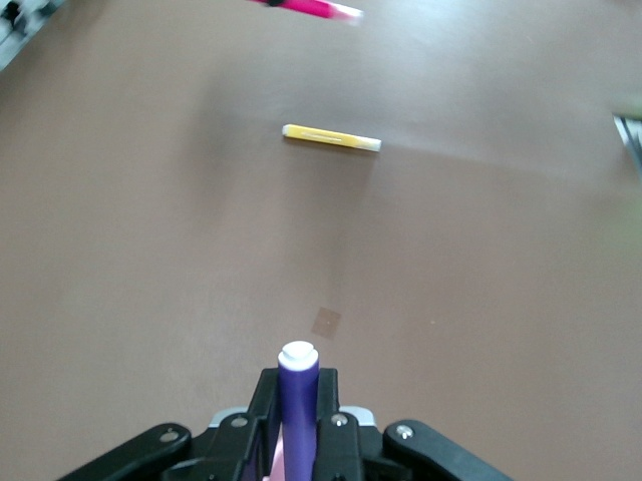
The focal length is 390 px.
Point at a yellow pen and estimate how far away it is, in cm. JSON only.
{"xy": [331, 137], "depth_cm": 53.2}
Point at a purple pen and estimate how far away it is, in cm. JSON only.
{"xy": [299, 396], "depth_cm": 14.4}
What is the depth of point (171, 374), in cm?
35.3
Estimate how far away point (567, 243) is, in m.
0.51
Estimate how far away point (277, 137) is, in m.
0.53
